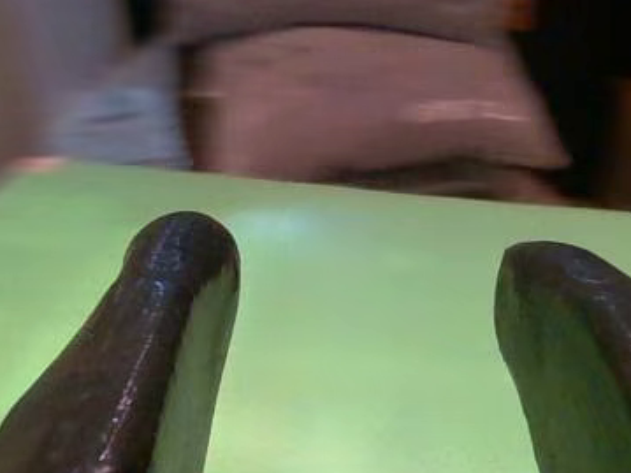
Q1. Is the spot at pixel (577, 285) nearer to the point the photo was taken from than the spot at pixel (503, 27)? Reply YES or NO.
A1. YES

Q2. Less than 1.1 metres from the camera: is that where the spot at pixel (473, 21) is? Reply YES or NO.
A2. YES

Q3. Work out how far the spot at pixel (473, 83) is from the camera's viewpoint.
A3. It's about 0.835 metres away.

Q4. How much more distant than the spot at pixel (83, 417) is the spot at pixel (206, 7)?
A4. Roughly 0.776 metres.

